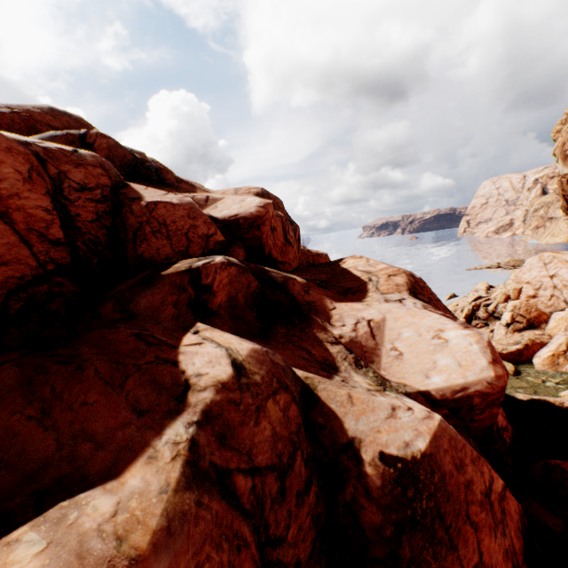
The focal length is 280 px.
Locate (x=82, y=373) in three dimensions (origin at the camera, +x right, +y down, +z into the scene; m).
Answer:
(-4.90, 2.18, 6.93)

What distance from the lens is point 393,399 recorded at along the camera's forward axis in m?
9.47

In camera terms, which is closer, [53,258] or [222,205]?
[53,258]

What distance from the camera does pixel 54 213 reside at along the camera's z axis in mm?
12859

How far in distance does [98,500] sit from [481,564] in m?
9.60

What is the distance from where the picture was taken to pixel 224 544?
4.86 meters

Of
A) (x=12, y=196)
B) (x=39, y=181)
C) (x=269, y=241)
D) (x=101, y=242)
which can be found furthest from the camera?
(x=269, y=241)

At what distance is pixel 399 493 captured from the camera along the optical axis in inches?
290

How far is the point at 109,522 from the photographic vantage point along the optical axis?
3.95 metres

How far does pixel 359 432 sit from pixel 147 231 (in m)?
13.3

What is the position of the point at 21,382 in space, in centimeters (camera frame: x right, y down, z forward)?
(-594, 222, 643)

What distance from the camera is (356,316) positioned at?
15227 mm

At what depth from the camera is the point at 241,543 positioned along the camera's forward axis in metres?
5.30

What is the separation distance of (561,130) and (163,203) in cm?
7770

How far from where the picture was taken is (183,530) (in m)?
4.28

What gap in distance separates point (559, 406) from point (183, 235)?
2947 centimetres

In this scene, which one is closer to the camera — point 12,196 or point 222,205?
point 12,196

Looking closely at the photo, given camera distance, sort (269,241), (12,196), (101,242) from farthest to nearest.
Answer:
(269,241)
(101,242)
(12,196)

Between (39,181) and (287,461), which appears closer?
(287,461)

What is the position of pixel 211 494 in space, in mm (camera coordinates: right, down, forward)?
(-1303, 3798, 5117)

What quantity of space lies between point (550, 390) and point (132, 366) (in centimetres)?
3343

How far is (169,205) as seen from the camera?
50.9ft

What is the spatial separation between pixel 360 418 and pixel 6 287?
13.8 metres
